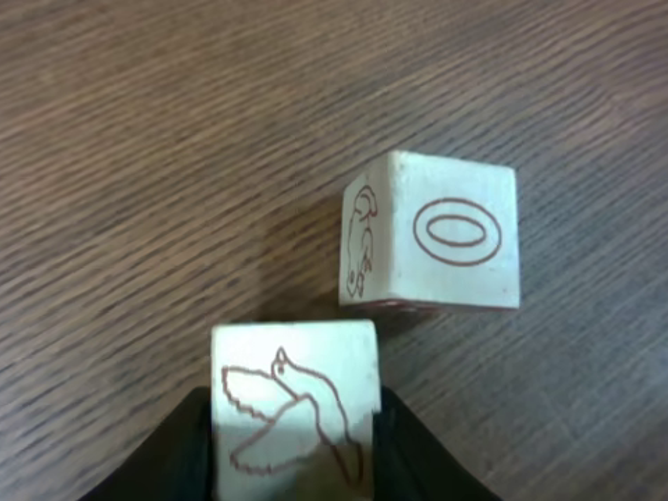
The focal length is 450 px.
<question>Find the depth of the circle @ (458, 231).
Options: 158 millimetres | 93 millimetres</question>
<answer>93 millimetres</answer>
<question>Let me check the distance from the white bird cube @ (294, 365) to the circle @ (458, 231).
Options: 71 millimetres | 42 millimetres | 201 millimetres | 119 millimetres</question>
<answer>42 millimetres</answer>
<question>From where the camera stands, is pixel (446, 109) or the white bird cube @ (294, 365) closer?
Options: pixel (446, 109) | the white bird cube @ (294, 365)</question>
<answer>the white bird cube @ (294, 365)</answer>
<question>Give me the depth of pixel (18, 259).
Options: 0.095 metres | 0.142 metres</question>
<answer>0.095 metres</answer>
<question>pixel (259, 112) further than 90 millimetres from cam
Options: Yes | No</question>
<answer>Yes</answer>
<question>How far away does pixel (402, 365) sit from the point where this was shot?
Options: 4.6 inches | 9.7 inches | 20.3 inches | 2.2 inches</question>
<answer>4.6 inches</answer>
